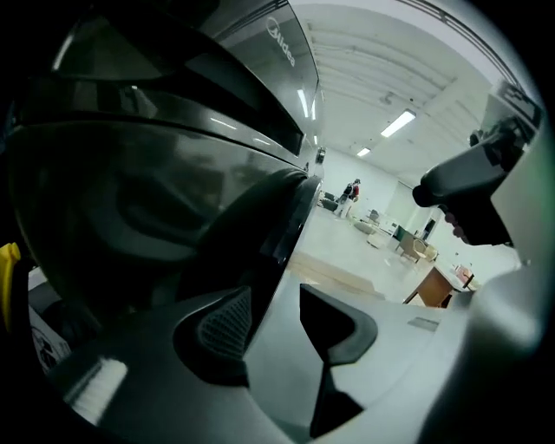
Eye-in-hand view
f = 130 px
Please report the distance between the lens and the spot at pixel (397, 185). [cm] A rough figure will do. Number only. 430
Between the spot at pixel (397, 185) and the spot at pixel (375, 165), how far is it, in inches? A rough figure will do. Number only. 51
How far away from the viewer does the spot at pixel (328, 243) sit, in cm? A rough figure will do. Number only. 229
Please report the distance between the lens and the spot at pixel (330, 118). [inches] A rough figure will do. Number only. 115
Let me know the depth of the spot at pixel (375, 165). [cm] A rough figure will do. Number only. 456
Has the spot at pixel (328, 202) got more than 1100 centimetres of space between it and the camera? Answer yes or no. No.
